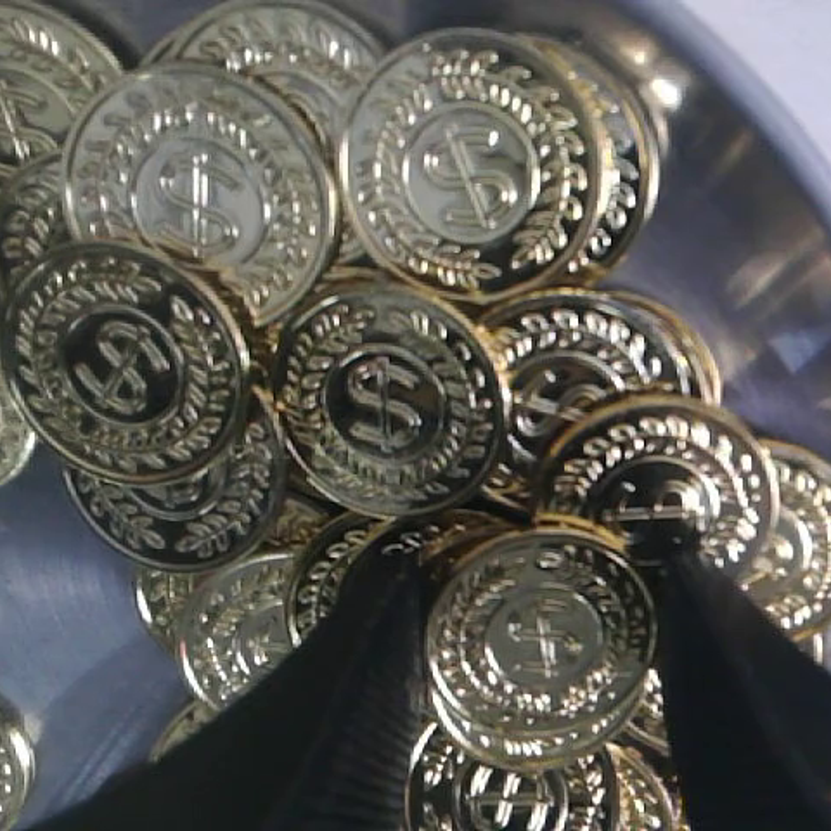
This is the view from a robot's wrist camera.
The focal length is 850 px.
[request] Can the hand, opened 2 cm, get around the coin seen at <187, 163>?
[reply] no
